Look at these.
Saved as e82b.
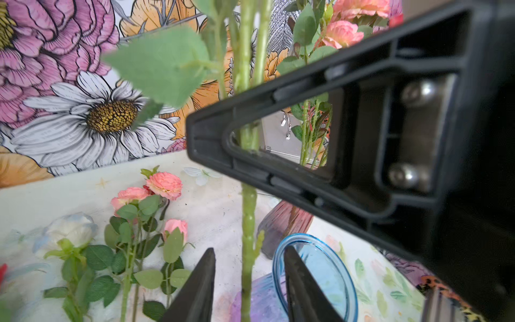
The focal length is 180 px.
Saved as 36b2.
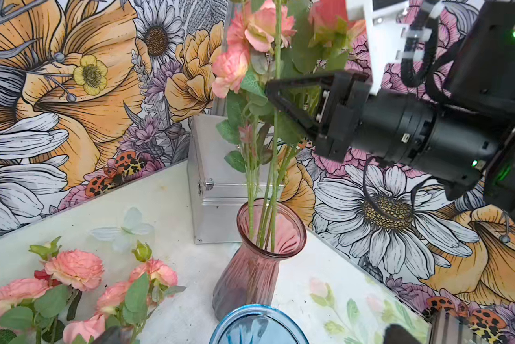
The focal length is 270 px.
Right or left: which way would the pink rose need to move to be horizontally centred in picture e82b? right
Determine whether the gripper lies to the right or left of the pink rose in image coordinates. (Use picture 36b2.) right
